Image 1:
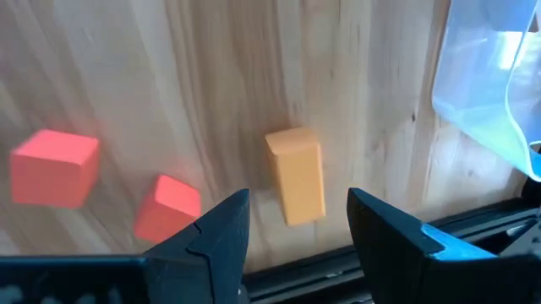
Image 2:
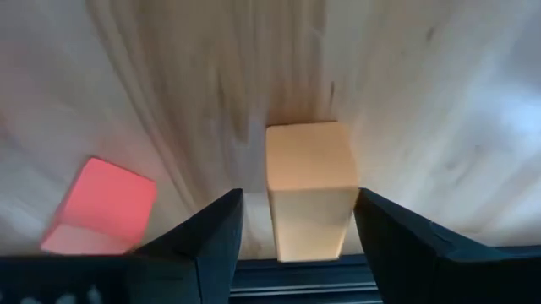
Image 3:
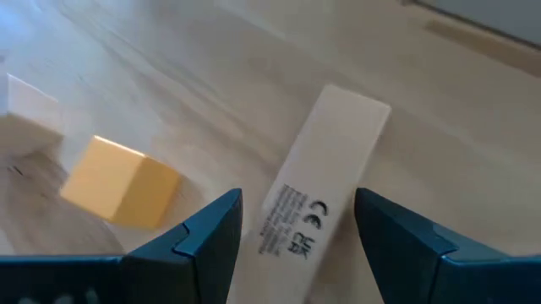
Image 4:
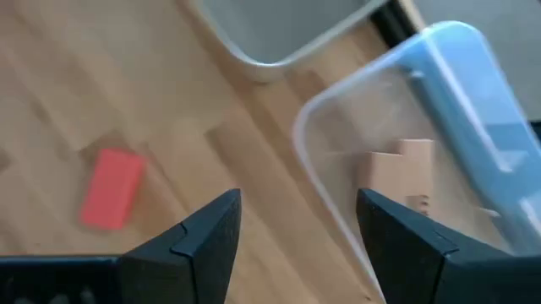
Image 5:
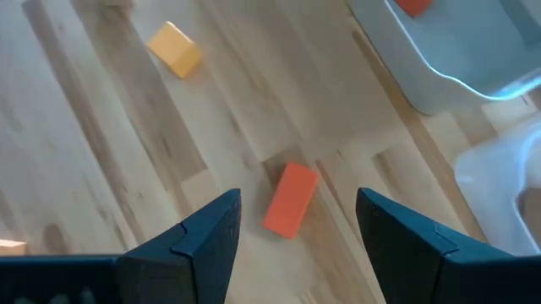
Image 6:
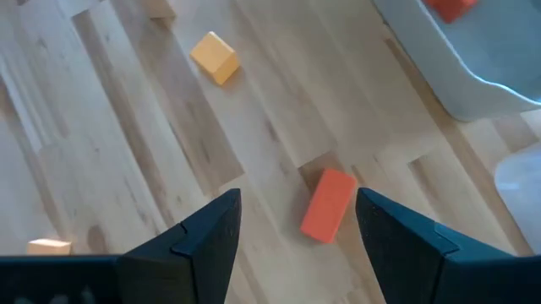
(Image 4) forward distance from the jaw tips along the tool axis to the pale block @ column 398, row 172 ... 4.8 inches
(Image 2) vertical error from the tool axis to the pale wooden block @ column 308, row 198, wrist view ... up by 0.4 inches
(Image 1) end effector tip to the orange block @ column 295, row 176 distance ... 2.5 inches
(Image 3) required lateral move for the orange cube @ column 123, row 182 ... left
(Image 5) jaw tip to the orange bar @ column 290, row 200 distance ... 5.0 inches
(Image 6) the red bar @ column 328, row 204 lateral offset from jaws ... right by 1.4 inches
